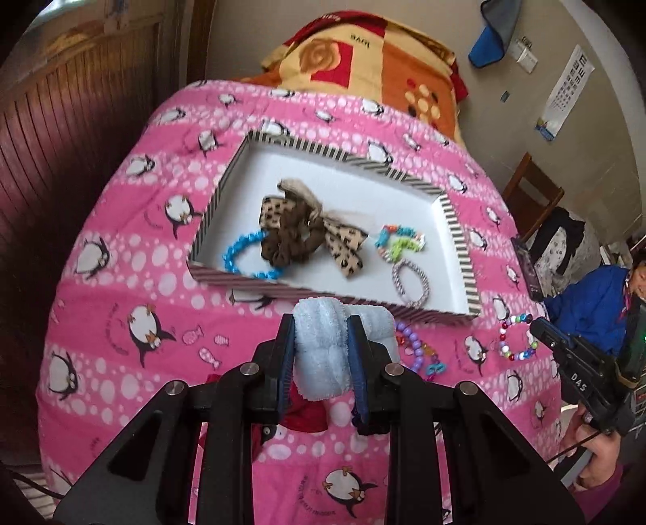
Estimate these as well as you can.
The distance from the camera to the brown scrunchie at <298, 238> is 25 cm.
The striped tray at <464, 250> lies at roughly 31 cm from the camera.
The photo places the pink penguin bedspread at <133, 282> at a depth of 19 cm.
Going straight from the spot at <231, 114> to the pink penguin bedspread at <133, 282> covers 31 cm.
